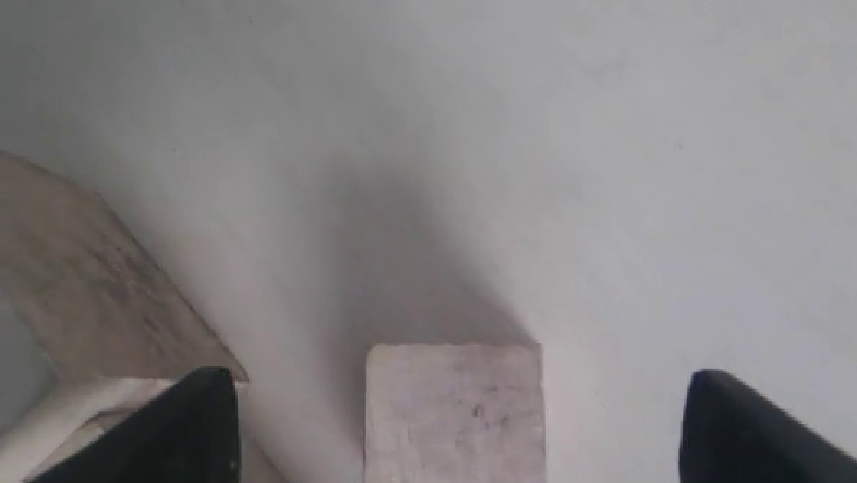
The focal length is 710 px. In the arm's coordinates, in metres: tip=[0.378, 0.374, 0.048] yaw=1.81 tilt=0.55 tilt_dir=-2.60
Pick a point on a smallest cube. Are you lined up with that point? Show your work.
Smallest cube: pixel (454, 450)
Spot straight below the gripper: (477, 398)
Offset right in the picture ~ -0.005 m
Offset up in the picture ~ -0.010 m
Picture right, in the arm's axes = (cos(yaw), sin(yaw)) = (cos(1.81), sin(1.81)) = (-0.237, 0.972)
Picture up, in the arm's axes = (-sin(yaw), cos(yaw)) = (-0.972, -0.237)
Move = offset right * picture right + offset up * picture up = -0.005 * (-0.237, 0.972) + (-0.010) * (-0.972, -0.237) = (0.011, -0.002) m
Goal = tip + move = (0.378, 0.374) + (0.011, -0.002) = (0.389, 0.372) m
Length of the move = sqrt(0.011**2 + (-0.002)**2) = 0.011 m
Lined up (within 0.02 m)? 0.011 < 0.02, so yes
